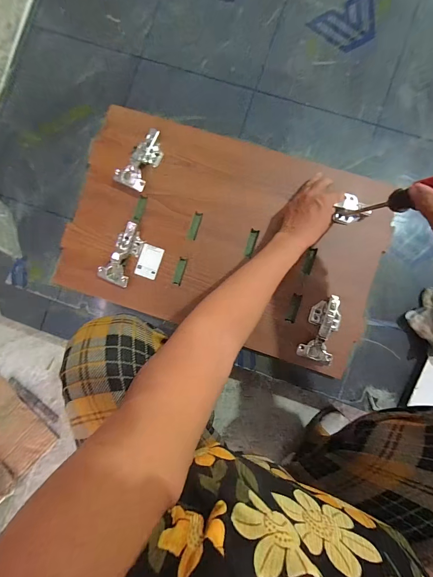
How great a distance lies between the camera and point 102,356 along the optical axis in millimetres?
276

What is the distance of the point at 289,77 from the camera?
0.537m

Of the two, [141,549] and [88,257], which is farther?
[88,257]

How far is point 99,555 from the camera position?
0.460 ft

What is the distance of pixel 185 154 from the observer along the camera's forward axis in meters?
0.516

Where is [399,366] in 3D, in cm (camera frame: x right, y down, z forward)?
(33.3, 14.2, 51.4)

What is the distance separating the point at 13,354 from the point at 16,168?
16.17 inches

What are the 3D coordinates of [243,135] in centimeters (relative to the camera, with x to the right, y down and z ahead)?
(5.1, -29.2, 53.8)

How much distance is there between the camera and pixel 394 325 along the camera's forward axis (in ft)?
1.691

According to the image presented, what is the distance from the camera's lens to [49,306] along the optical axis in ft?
1.863

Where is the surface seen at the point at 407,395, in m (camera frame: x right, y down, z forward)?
(0.343, 0.192, 0.506)

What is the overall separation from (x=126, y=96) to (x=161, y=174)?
0.575 feet

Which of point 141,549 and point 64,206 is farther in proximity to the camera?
point 64,206

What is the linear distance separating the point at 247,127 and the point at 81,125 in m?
0.319

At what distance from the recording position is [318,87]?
53.3cm

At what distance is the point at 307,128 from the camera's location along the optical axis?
539 millimetres

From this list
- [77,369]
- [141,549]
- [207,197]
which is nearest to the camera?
[141,549]

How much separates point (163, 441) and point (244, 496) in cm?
8.1

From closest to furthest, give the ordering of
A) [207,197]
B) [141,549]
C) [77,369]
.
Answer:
[141,549]
[77,369]
[207,197]

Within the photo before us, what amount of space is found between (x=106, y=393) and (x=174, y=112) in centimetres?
52.6

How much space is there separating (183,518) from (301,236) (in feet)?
1.194

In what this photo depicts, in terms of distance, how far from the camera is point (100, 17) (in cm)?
54.1

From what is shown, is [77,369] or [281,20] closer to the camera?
[77,369]
